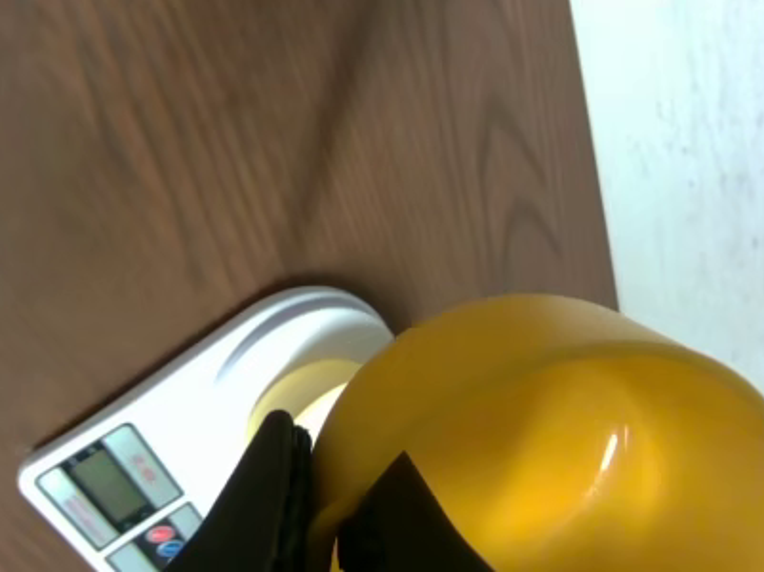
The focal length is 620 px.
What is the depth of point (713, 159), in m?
0.45
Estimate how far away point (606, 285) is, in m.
0.60
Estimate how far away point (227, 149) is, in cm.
33.9
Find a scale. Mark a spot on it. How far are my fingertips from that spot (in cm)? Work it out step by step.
Where the fingertips would meet: at (318, 448), depth ≈ 9.5 cm
Scale: at (122, 483), depth ≈ 33.8 cm
Forward = object depth − fingertip depth = 33.8 − 9.5 = 24.3 cm
Right of the fingertips ≈ -11.0 cm
Down from the fingertips ≈ 10.6 cm
Distance = √(forward² + right² + down²) = √(24.3² + (-11.0)² + 10.6²) = 28.7 cm
